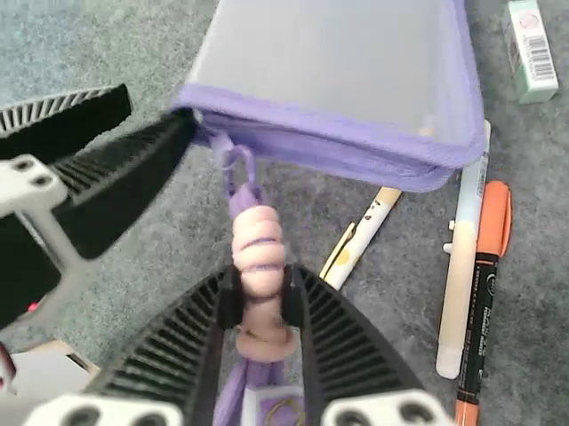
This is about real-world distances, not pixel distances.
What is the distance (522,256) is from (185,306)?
0.19 metres

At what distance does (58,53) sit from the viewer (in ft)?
1.05

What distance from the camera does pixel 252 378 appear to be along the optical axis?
13.3 centimetres

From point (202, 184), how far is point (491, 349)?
0.19 m

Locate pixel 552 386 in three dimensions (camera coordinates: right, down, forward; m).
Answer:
(0.129, 0.086, 0.199)

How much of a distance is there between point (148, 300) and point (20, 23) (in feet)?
0.91

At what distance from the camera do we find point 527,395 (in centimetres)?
19.9

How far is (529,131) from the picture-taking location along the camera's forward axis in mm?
237

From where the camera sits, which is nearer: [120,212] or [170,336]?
[170,336]

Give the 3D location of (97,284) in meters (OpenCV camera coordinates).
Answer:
(-0.125, 0.046, 0.257)

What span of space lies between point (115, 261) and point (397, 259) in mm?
178

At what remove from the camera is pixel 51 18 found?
33.6cm

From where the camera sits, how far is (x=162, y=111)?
0.29m

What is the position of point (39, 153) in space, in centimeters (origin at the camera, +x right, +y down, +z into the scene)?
(-9.7, -2.3, 15.5)

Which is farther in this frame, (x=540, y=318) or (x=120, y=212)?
(x=540, y=318)

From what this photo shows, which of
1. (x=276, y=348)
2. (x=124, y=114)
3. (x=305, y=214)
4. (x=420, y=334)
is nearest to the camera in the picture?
(x=276, y=348)

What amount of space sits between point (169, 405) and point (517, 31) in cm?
27.5

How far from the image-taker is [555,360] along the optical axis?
0.20m

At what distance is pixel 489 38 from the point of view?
0.853 feet

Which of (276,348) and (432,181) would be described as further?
(432,181)

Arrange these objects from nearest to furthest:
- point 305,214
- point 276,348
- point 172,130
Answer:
point 276,348 < point 172,130 < point 305,214

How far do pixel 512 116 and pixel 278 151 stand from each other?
0.516 ft

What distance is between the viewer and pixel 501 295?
0.705 ft
